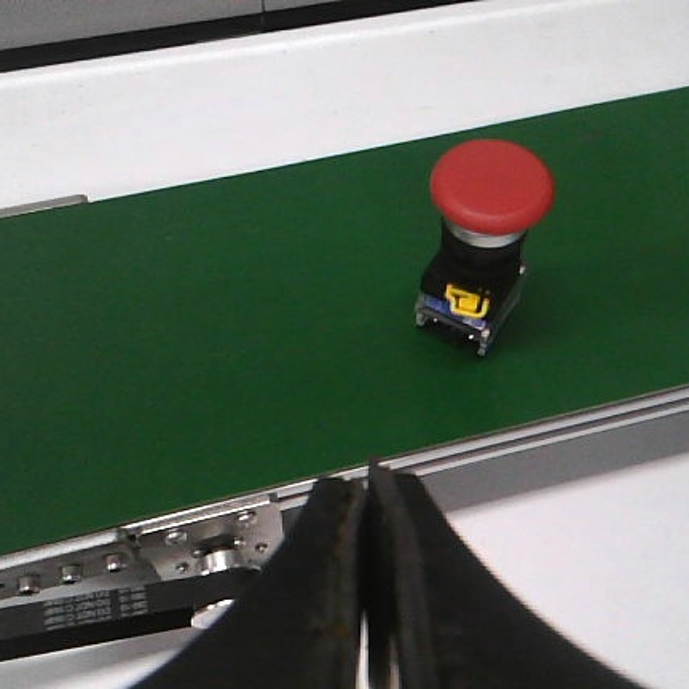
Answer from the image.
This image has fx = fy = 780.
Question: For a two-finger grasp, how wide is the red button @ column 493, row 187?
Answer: roughly 3.5 cm

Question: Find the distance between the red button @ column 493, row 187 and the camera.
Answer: I'd estimate 22.9 cm.

